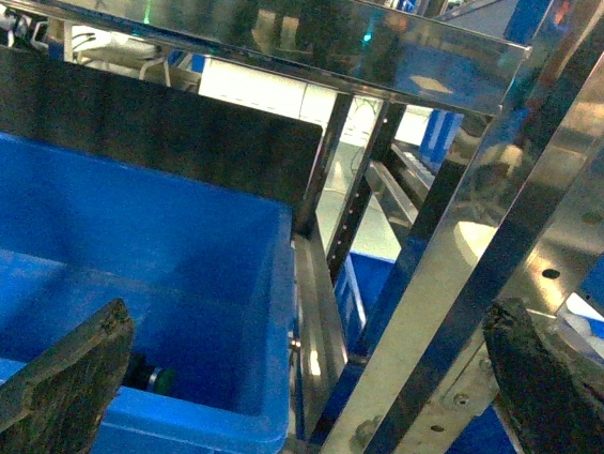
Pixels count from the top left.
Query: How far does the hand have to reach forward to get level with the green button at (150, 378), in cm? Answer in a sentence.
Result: Along the tool axis, the green button at (150, 378) sits beyond the tool tip by 21.1 cm.
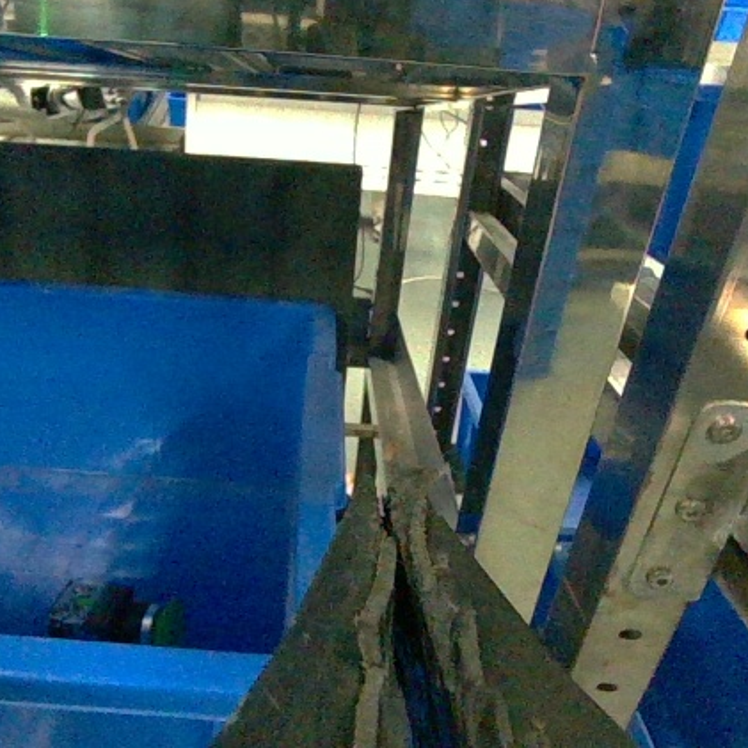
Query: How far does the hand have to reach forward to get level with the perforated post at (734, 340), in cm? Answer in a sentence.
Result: Along the tool axis, the perforated post at (734, 340) sits beyond the tool tip by 19.1 cm.
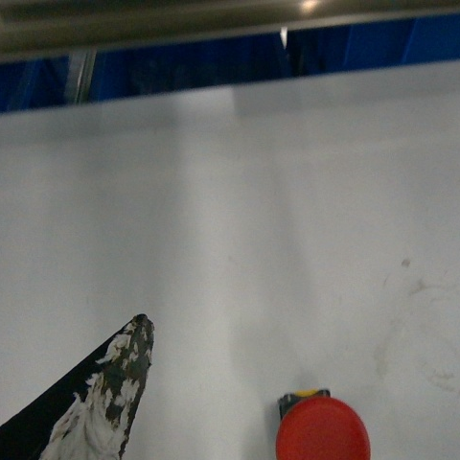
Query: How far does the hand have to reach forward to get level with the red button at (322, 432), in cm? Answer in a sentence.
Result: Along the tool axis, the red button at (322, 432) sits beyond the tool tip by 1.6 cm.
